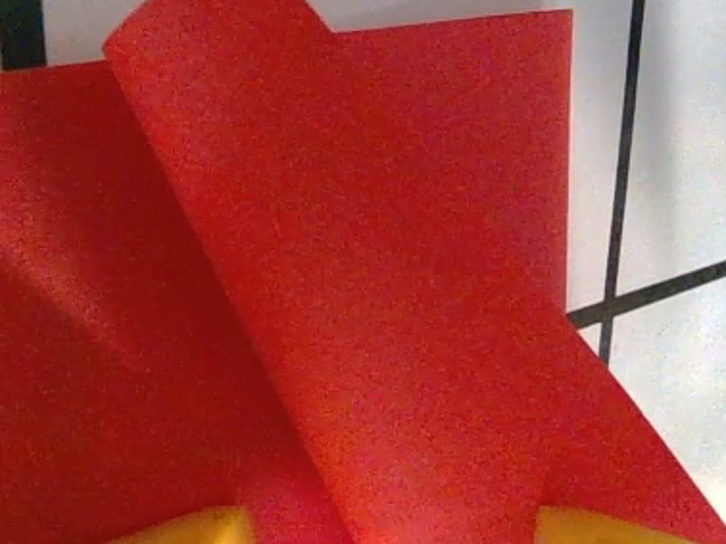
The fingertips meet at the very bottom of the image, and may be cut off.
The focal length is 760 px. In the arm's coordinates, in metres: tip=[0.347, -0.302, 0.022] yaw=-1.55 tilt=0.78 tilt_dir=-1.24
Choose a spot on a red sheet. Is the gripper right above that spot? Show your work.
Red sheet: pixel (56, 389)
Where the gripper would land: (390, 540)
Error right in the image ≈ -0.033 m
Error up in the image ≈ 0.027 m
Image right, in the arm's axes = (cos(yaw), sin(yaw)) = (cos(-1.55), sin(-1.55)) = (0.021, -1.000)
Image up, in the arm's axes = (-sin(yaw), cos(yaw)) = (1.000, 0.021)
Move = error right · image right + error up · image up = -0.033 · (0.021, -1.000) + 0.027 · (1.000, 0.021) = (0.026, 0.034) m
Target = tip + move = (0.347, -0.302) + (0.026, 0.034) = (0.373, -0.268) m
Length of the move = √(0.026² + 0.034²) = 0.043 m
Lined up (within 0.02 m)? 0.043 ≥ 0.02, so no
